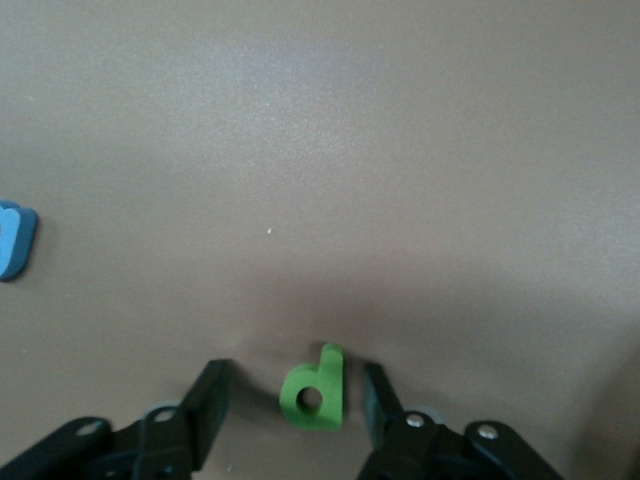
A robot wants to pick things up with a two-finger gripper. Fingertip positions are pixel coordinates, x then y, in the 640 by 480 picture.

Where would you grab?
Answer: [[256, 380], [369, 386]]

